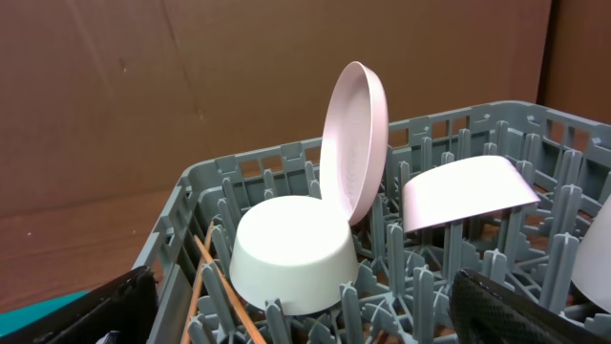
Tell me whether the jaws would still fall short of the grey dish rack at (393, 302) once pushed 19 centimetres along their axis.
no
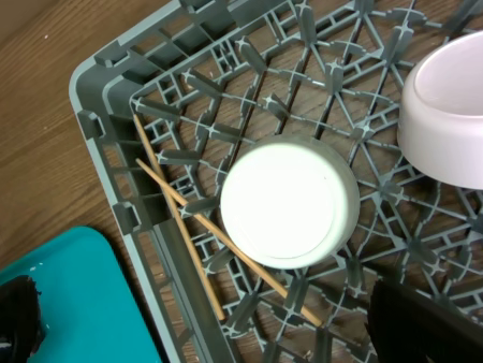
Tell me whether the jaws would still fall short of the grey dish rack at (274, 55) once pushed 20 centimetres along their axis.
yes
